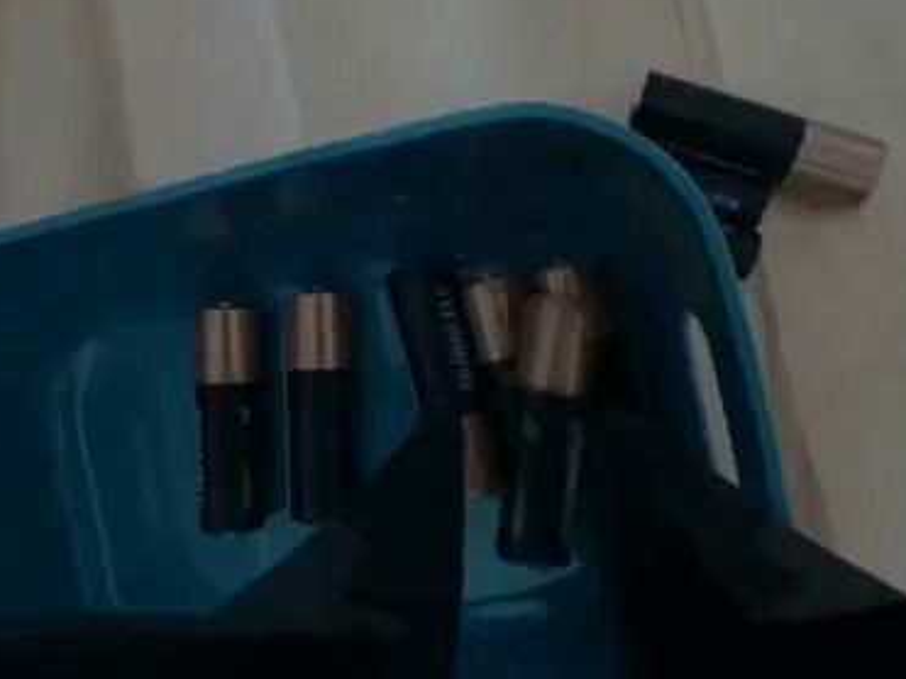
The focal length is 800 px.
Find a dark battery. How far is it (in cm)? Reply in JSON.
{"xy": [558, 338], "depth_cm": 15.5}
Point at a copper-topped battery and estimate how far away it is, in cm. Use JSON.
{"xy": [225, 338], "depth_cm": 16.9}
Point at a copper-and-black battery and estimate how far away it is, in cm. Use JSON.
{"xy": [230, 392], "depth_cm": 16.9}
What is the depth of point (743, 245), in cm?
16.1
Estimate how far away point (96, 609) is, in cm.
18.3
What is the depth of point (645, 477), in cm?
8.2
